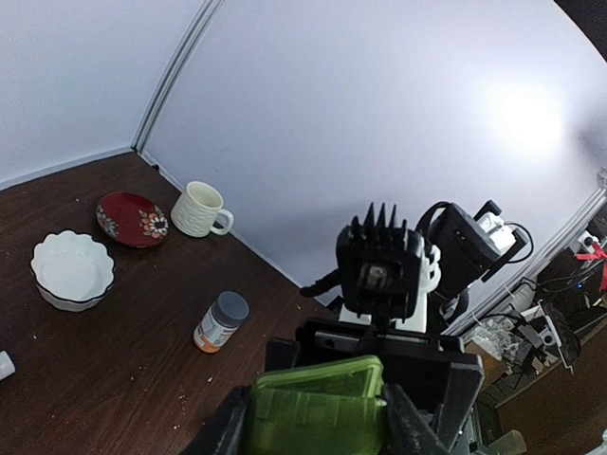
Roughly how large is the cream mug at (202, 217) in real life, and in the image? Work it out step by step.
Actual size ≈ 11.6 cm
Opposite edges: (191, 235), (218, 191)
Size in the image = sqrt((218 - 191)^2 + (235 - 191)^2) = 52 px
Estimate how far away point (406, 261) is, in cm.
13.0
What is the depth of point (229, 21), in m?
0.641
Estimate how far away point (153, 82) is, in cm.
68.3
